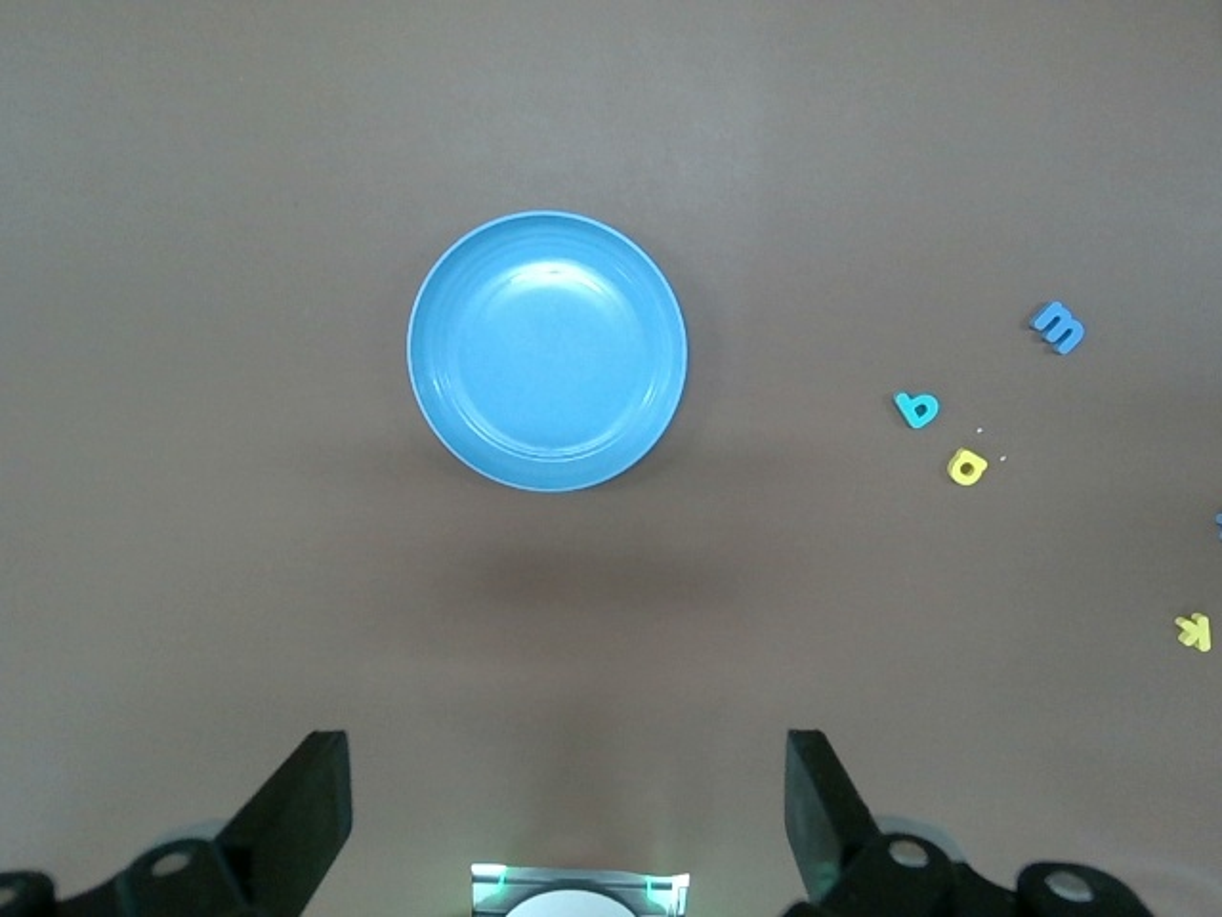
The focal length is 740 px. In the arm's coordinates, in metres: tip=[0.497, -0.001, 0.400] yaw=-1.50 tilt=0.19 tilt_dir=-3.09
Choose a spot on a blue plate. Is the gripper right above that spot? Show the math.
Blue plate: at (545, 329)
Spot straight below the gripper: (603, 401)
Offset right in the image ≈ -0.040 m
Offset up in the image ≈ 0.053 m
Image right, in the arm's axes = (cos(yaw), sin(yaw)) = (cos(-1.50), sin(-1.50)) = (0.071, -0.997)
Image up, in the arm's axes = (-sin(yaw), cos(yaw)) = (0.997, 0.071)
Move = offset right × image right + offset up × image up = -0.040 × (0.071, -0.997) + 0.053 × (0.997, 0.071) = (0.050, 0.044) m
Target = tip + move = (0.497, -0.001) + (0.050, 0.044) = (0.547, 0.043) m
Distance to move = √(0.050² + 0.044²) = 0.067 m
Lined up (within 0.02 m)? 0.067 ≥ 0.02, so no
